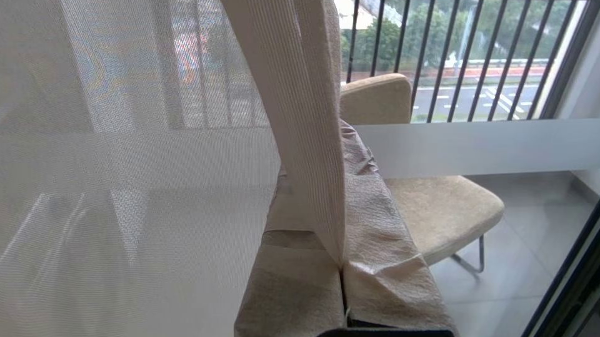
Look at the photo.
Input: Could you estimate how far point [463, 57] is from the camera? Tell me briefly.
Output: 2.02 meters.
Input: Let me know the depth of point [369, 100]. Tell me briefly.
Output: Maybe 1.57 meters.
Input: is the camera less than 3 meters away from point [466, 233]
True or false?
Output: true
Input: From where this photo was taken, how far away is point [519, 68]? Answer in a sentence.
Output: It's roughly 2.08 meters from the lens.
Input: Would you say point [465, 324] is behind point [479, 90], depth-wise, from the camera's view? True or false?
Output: false
